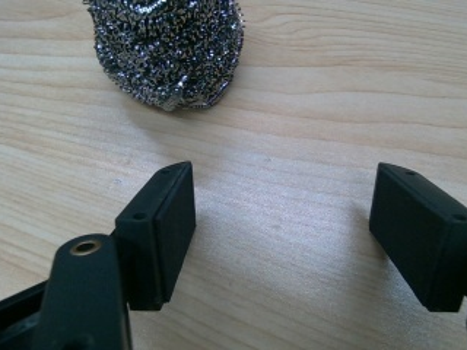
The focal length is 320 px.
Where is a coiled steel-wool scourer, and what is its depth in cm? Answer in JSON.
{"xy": [168, 41], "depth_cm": 9.9}
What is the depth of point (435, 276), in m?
0.068
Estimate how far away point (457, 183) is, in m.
0.119
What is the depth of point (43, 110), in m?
0.132
